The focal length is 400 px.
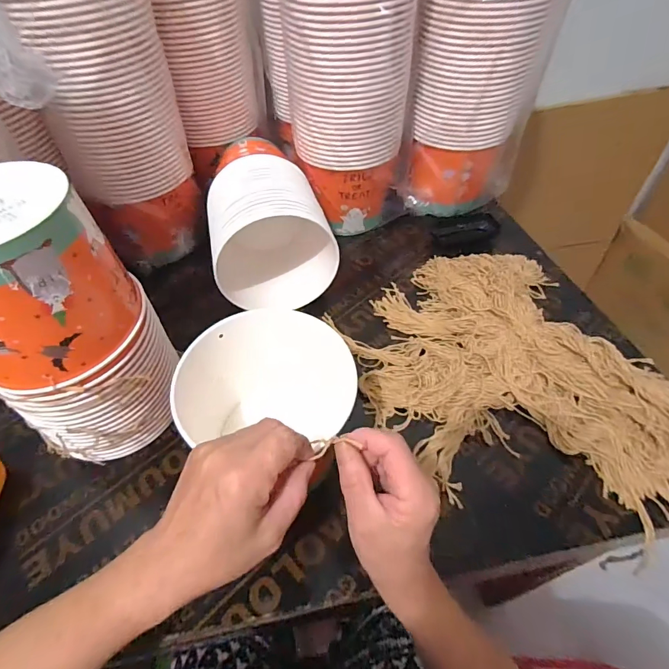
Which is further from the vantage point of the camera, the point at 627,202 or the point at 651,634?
the point at 627,202

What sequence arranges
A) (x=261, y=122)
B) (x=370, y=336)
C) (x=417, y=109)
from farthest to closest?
(x=261, y=122) > (x=417, y=109) > (x=370, y=336)

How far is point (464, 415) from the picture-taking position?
0.474 m

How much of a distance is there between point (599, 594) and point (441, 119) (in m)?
1.196

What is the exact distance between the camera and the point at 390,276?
641 millimetres

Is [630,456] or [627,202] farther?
[627,202]

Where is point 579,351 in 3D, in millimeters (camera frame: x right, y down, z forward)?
(281, 17, 505)

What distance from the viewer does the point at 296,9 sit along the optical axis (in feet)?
1.514

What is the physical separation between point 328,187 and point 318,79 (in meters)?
0.160

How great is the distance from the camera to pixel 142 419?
0.428 m

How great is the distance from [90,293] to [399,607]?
339mm

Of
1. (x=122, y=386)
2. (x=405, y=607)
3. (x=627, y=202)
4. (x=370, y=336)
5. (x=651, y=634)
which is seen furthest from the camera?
(x=627, y=202)

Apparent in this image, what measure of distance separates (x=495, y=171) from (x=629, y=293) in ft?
3.150

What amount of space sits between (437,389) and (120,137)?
51.6 cm

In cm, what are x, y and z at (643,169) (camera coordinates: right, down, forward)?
(92.7, -50.5, 130.4)

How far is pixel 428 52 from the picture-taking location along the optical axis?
1.856 ft

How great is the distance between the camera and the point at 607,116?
133.1 cm

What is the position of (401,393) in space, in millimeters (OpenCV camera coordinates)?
(76, 68, 496)

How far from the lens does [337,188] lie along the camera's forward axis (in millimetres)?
625

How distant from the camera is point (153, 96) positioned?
1.613 feet

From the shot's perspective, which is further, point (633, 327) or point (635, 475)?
point (633, 327)

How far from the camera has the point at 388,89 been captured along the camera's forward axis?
51.0 centimetres

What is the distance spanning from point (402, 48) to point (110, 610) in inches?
24.80
